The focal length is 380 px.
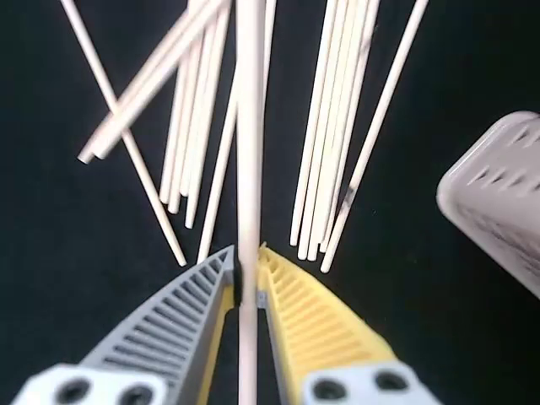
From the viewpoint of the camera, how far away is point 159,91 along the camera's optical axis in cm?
23.1

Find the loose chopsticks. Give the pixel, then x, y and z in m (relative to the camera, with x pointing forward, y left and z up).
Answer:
(337, 126), at (0.225, -0.045, 0.041)

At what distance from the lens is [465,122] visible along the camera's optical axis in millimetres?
220

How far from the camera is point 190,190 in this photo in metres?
0.241

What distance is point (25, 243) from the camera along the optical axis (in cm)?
25.9

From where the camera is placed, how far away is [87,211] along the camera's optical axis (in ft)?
0.826

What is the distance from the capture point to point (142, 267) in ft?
0.839

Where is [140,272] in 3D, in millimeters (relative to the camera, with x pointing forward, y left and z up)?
(257, 80, -50)

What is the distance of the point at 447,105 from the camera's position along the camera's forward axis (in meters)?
0.219

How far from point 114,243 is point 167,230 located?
0.127 ft

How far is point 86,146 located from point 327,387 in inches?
8.62

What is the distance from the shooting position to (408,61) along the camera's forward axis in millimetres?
216

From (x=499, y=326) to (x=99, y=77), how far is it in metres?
0.293

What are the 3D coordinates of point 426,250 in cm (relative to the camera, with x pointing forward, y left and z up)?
(23.7, -10.2, -3.2)

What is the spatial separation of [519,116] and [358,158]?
0.091 meters
